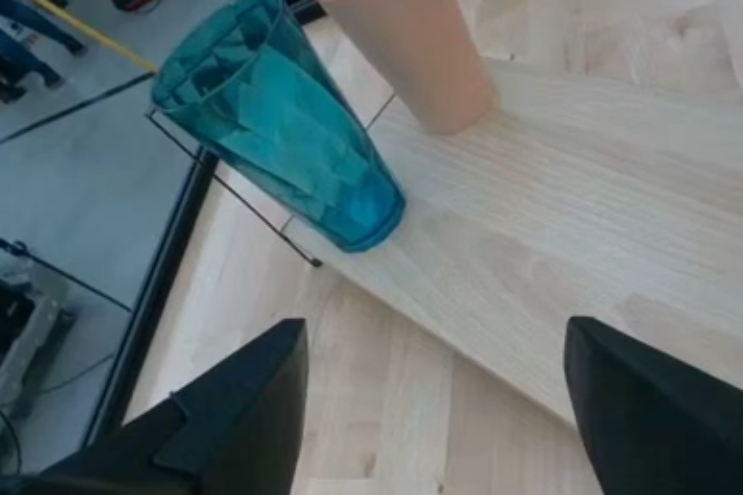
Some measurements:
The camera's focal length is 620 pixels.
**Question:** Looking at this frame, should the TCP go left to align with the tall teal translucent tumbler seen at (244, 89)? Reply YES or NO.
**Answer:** YES

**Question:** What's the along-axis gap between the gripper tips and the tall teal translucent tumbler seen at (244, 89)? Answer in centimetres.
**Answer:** 21 centimetres ahead.

